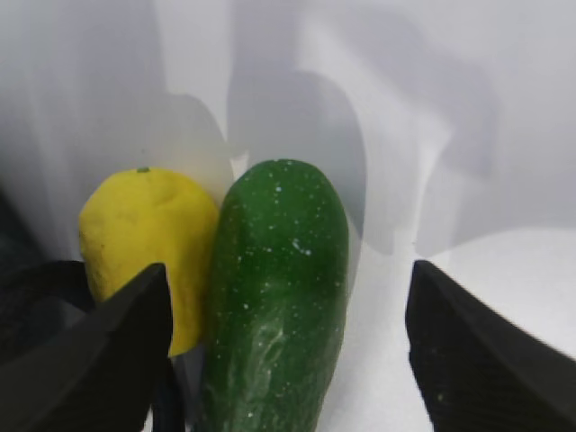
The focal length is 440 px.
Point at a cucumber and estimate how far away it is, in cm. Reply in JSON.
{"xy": [276, 297], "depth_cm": 12.1}
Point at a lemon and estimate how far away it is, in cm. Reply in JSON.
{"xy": [147, 216], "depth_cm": 13.8}
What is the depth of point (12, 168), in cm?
21.8
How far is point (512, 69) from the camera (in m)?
0.113
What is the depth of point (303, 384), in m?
0.133
